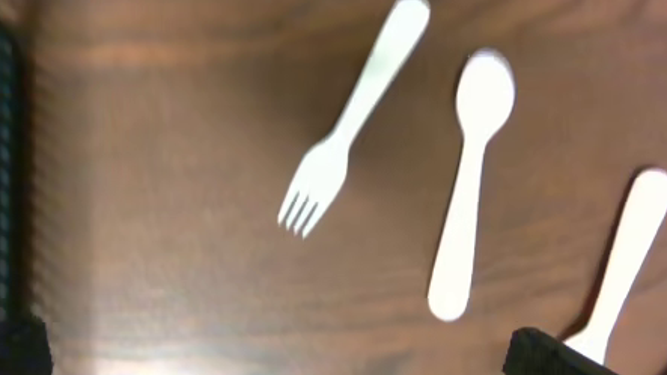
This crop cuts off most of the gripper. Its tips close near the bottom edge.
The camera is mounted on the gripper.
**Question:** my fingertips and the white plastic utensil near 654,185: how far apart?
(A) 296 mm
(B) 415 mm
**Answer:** A

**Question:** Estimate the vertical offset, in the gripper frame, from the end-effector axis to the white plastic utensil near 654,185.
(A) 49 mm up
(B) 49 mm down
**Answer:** B

